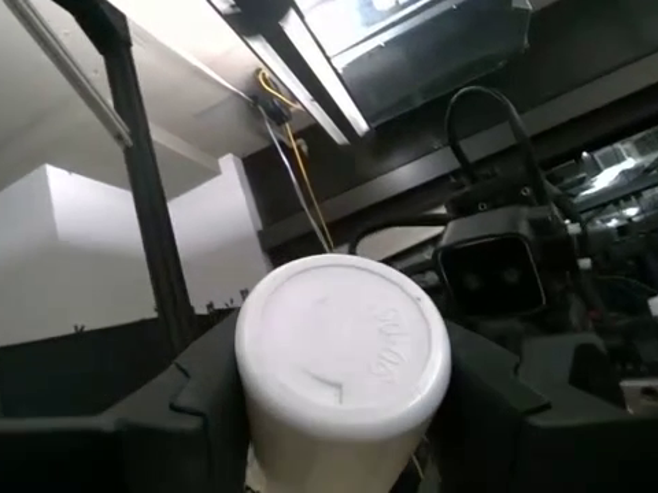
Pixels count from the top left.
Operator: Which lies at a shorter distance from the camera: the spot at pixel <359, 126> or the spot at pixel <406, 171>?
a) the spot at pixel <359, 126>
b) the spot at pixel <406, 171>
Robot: a)
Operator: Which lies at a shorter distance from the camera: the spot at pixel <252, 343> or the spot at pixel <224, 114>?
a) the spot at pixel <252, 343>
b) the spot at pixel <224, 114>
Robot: a)
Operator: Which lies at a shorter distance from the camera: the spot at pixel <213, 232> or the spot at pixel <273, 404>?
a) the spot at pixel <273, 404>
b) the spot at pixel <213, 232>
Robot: a)
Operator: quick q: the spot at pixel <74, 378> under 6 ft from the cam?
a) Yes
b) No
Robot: b)
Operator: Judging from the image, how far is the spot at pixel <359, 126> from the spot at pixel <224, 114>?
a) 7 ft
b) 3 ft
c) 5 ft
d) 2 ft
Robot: c)
